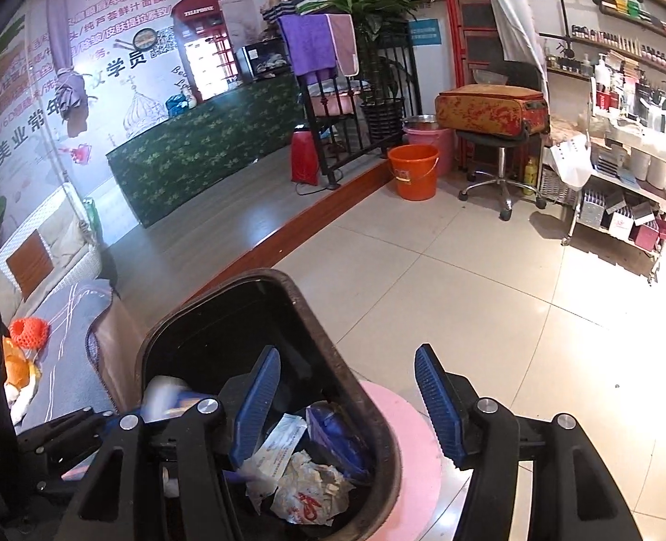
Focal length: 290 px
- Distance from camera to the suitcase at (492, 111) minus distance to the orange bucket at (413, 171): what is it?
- around -17.9 inches
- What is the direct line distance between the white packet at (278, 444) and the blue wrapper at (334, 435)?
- around 3.7 inches
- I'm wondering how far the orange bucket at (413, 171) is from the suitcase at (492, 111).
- around 21.6 inches
